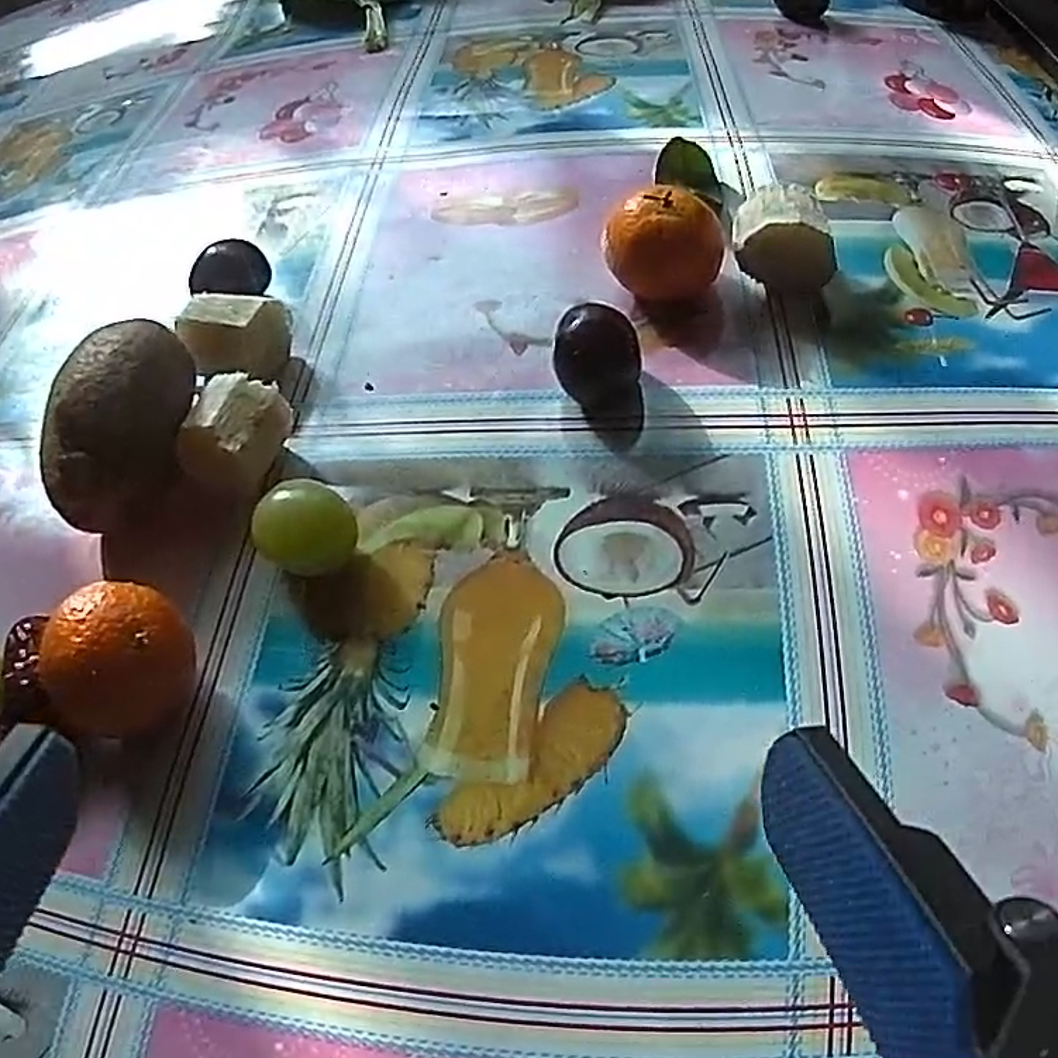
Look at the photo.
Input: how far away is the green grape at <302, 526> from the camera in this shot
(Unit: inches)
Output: 8 inches.
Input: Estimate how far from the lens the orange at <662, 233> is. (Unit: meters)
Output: 0.24 meters.
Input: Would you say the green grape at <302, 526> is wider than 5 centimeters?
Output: No.
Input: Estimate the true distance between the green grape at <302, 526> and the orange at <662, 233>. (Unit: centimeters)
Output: 13 centimeters.
